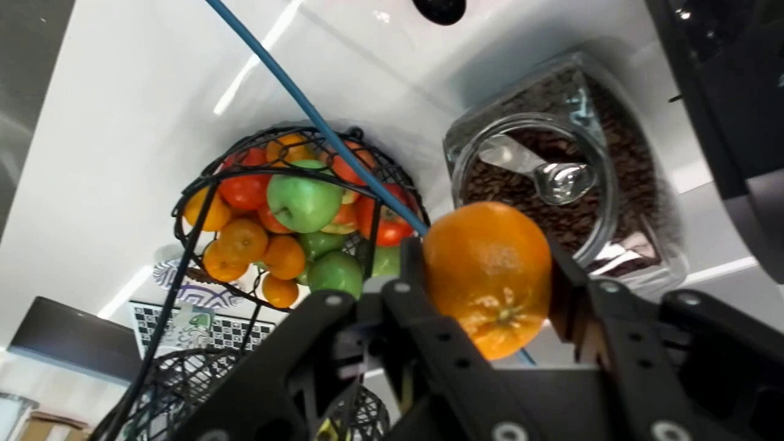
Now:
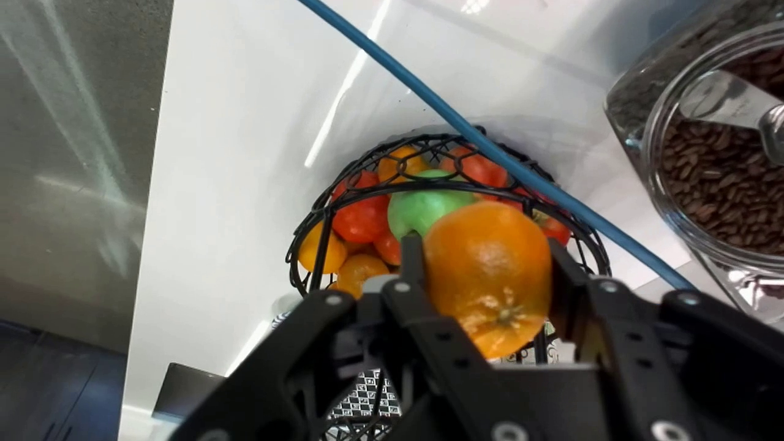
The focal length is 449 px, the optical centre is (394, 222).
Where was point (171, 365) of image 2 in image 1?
[37, 299]
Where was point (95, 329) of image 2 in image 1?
out of view
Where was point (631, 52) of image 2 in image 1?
[477, 97]
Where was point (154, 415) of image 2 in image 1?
[10, 349]
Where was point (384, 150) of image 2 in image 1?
[275, 133]
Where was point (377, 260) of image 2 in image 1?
[257, 226]
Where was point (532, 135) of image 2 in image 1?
[401, 143]
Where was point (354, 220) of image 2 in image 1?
[240, 190]
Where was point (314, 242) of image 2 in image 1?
[199, 203]
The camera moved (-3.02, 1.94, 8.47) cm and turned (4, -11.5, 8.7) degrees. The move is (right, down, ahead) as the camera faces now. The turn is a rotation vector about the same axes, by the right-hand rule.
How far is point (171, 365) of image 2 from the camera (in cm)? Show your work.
In image 1: (37, 299)
Lens distortion: small
With the camera's turn undone = (37, 299) rotated by (-4, 11.5, -8.7) degrees = (176, 362)
Shift in x = 176 - 171 = 5 px, too small to triangulate
Depth by eye ~ 102.3 cm
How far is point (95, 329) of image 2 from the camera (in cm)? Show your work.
In image 1: out of view, so can't triangulate
Depth by eye ~ 348.4 cm
